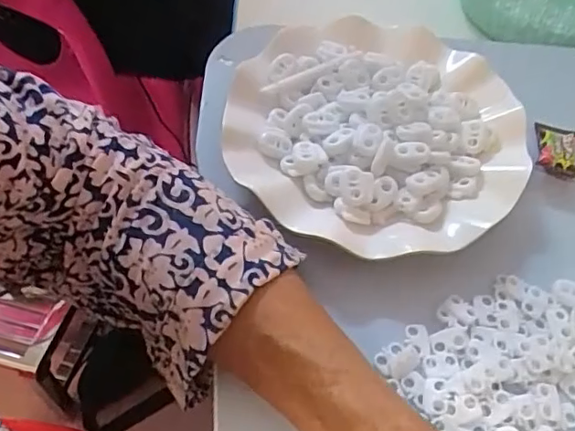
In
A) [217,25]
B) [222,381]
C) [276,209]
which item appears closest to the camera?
[222,381]

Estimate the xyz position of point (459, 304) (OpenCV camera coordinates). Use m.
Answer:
(0.094, 0.049, 0.302)

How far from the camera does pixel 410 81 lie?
36.2 centimetres

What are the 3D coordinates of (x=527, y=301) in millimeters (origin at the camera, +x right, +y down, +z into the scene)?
(133, 48, 304)

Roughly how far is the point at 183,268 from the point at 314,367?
75 mm

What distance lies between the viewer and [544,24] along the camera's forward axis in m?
0.486

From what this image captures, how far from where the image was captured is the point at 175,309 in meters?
0.254

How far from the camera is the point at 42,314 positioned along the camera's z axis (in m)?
0.877

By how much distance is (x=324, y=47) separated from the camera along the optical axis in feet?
1.250

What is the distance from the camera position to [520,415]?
26.6 centimetres

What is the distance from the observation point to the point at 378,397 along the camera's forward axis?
0.713 feet

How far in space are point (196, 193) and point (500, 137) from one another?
19.7 centimetres

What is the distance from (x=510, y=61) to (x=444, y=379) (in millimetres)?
255

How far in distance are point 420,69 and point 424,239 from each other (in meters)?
0.130

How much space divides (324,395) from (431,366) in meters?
0.085

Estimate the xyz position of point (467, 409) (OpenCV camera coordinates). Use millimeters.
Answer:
(87, 94, 265)

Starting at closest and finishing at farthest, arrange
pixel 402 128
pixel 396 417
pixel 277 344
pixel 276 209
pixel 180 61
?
pixel 396 417
pixel 277 344
pixel 276 209
pixel 402 128
pixel 180 61

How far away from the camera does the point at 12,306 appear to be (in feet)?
2.843

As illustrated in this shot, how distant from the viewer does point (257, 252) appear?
257 mm

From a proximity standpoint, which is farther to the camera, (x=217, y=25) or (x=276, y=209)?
(x=217, y=25)

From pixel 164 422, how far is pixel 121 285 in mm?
764

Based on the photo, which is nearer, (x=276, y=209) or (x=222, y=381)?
(x=222, y=381)

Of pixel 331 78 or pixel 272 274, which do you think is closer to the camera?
pixel 272 274
